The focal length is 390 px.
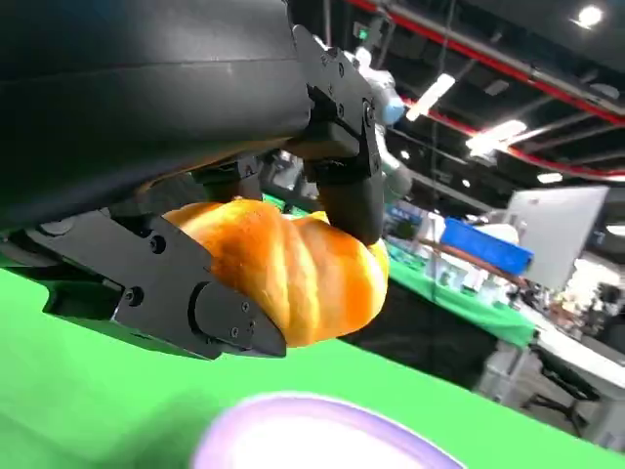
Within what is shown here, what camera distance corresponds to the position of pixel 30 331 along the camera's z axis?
24.3 centimetres

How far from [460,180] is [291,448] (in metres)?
6.40

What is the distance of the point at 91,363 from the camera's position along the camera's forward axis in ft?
0.78

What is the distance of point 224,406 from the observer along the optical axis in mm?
251

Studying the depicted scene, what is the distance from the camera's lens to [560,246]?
1.26 meters

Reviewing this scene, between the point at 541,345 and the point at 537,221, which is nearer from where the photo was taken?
the point at 541,345

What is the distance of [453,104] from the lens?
5812mm

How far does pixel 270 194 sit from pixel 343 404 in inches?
34.64

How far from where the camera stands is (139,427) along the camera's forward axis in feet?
0.66

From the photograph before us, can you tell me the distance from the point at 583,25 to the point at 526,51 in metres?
0.87

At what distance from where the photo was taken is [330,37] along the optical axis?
5527 millimetres

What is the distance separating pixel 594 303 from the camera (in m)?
4.92

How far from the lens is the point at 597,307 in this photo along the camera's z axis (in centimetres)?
483.7

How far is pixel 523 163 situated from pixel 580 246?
5609 mm

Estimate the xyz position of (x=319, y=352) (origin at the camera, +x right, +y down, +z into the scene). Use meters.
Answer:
(0.002, 0.129, 0.426)

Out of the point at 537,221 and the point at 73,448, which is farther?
the point at 537,221

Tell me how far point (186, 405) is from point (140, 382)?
0.03 m

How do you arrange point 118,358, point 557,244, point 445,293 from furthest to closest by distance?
point 557,244 → point 445,293 → point 118,358

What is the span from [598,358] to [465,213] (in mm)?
5288

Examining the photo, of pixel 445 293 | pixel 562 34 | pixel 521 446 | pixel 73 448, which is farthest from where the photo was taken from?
pixel 562 34

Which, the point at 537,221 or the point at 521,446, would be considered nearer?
the point at 521,446

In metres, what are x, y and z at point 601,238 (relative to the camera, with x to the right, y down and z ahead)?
(4.013, 0.041, 5.390)

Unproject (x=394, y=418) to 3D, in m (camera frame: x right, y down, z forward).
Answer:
(0.067, 0.161, 0.337)
